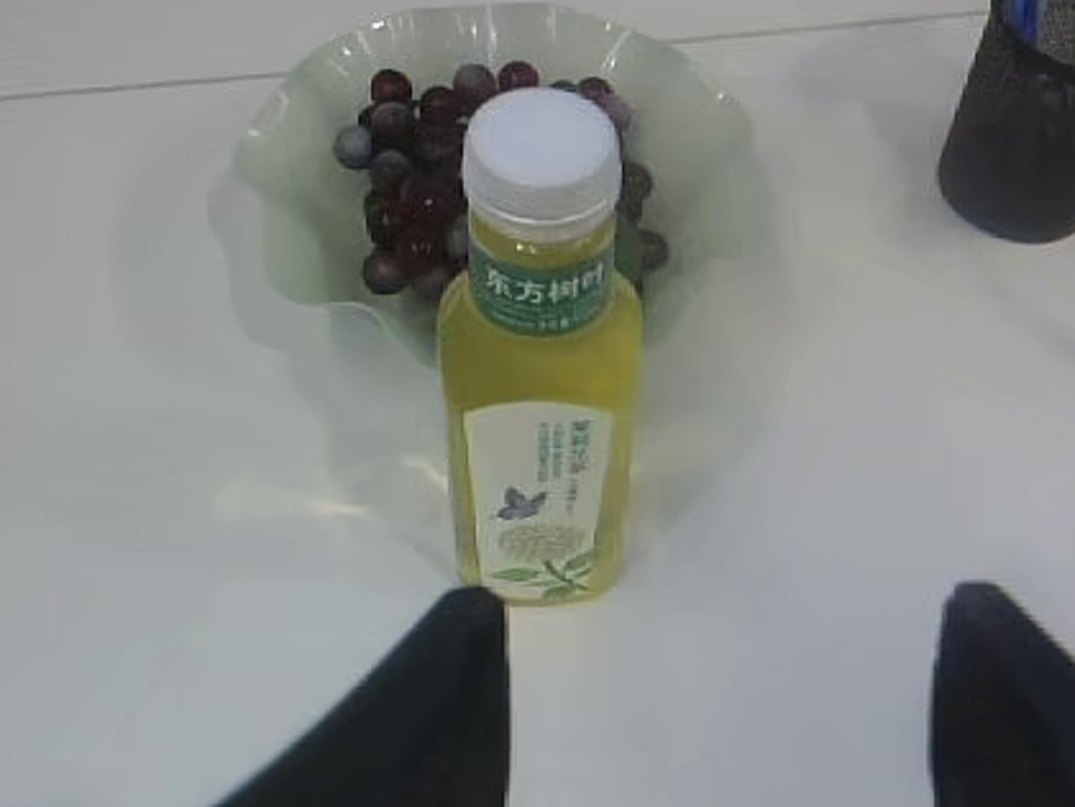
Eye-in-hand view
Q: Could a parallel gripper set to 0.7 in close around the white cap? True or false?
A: false
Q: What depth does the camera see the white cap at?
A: 12.6 in
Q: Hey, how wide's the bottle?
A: 2.3 in
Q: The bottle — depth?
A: 13.7 in
